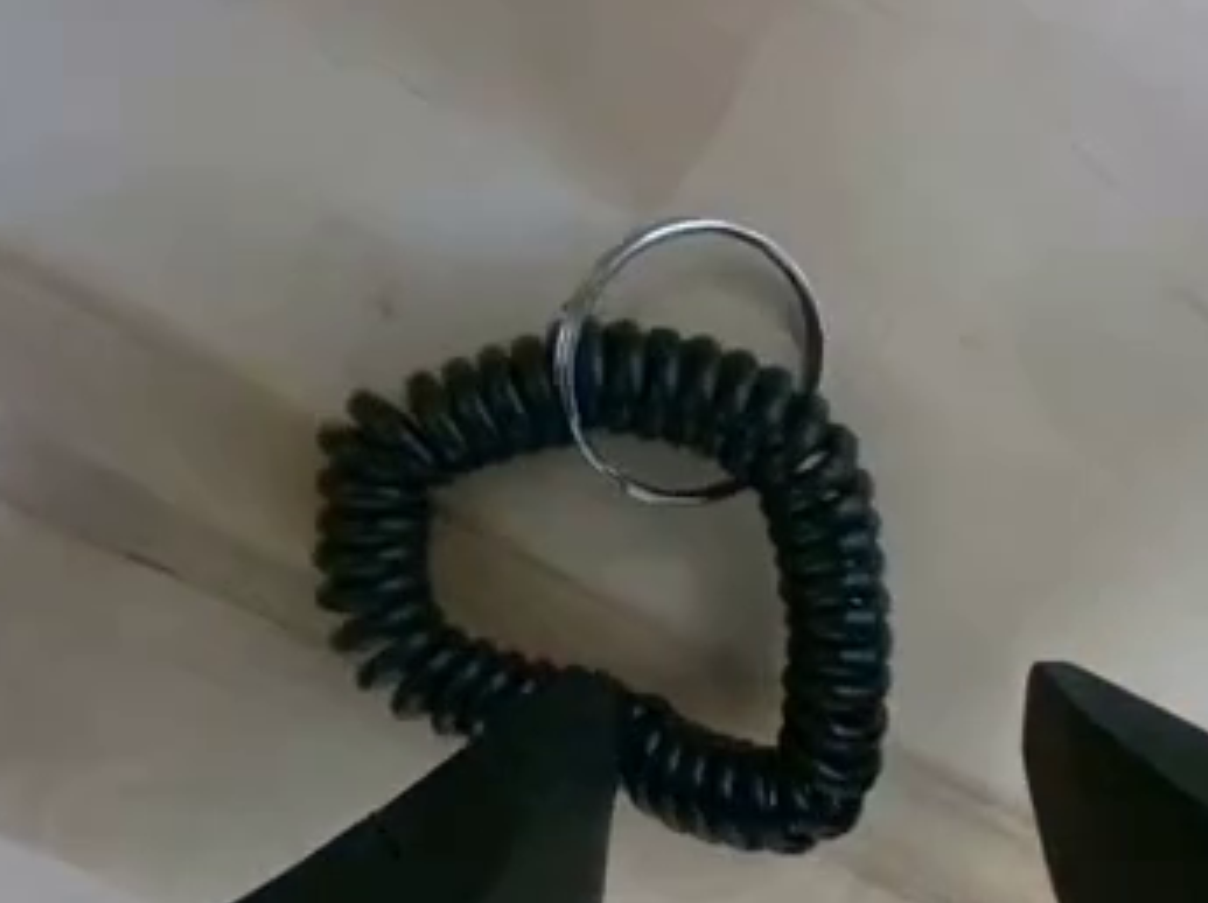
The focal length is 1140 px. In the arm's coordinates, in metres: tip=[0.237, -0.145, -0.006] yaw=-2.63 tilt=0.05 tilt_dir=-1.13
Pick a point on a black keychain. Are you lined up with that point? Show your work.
Black keychain: pixel (614, 593)
Going straight down, the gripper lands at: (840, 719)
Gap right in the image ≈ -0.023 m
Gap up in the image ≈ 0.010 m
Image right, in the arm's axes = (cos(yaw), sin(yaw)) = (cos(-2.63), sin(-2.63)) = (-0.872, -0.490)
Image up, in the arm's axes = (-sin(yaw), cos(yaw)) = (0.490, -0.872)
Move = gap right × image right + gap up × image up = -0.023 × (-0.872, -0.490) + 0.010 × (0.490, -0.872) = (0.025, 0.003) m
Goal = tip + move = (0.237, -0.145) + (0.025, 0.003) = (0.262, -0.142) m
Length of the move = √(0.025² + 0.003²) = 0.025 m
Lined up (within 0.02 m)? 0.025 ≥ 0.02, so no
